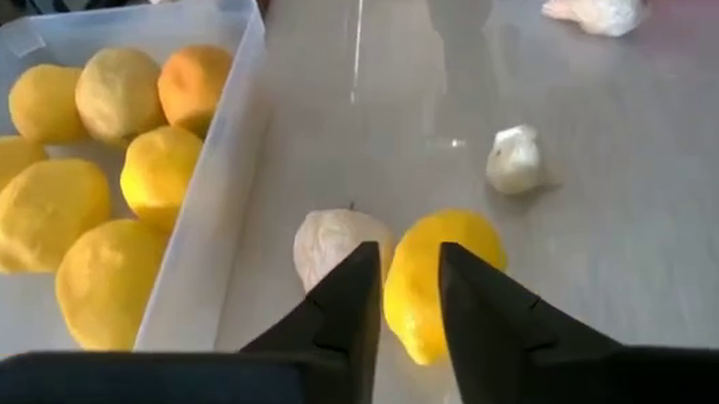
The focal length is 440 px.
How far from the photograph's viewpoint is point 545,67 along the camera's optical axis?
29.6 centimetres

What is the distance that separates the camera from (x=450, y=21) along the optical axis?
1.129 ft

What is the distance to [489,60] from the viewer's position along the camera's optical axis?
1.015 feet

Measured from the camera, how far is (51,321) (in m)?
0.236

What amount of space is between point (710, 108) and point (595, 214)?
0.112 metres

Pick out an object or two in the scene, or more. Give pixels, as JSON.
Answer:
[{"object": "loose lemon", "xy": [430, 277]}]

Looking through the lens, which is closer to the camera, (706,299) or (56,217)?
(706,299)

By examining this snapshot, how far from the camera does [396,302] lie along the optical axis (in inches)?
6.93

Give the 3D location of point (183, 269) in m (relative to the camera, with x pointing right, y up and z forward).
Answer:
(-0.072, -0.028, 0.185)

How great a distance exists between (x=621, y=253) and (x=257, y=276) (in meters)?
0.183

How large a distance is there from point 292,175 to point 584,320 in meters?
0.176

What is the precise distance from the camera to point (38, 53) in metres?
0.320

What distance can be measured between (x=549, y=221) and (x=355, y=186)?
108 millimetres

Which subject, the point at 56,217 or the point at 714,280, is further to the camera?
the point at 56,217

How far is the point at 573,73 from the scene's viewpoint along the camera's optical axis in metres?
0.289

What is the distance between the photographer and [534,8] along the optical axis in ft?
1.105

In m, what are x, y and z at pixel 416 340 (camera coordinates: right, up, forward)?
(0.022, -0.053, 0.170)
